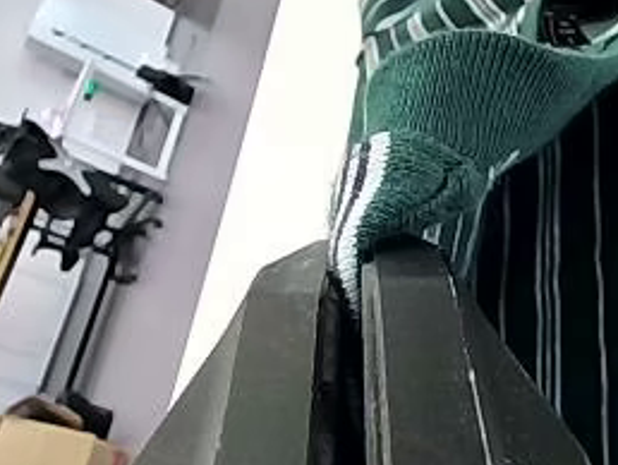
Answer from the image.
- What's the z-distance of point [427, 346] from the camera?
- 2.6 inches
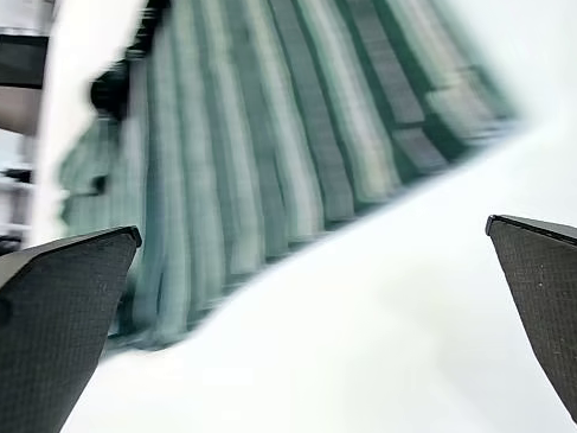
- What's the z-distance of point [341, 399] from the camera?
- 6.7 inches
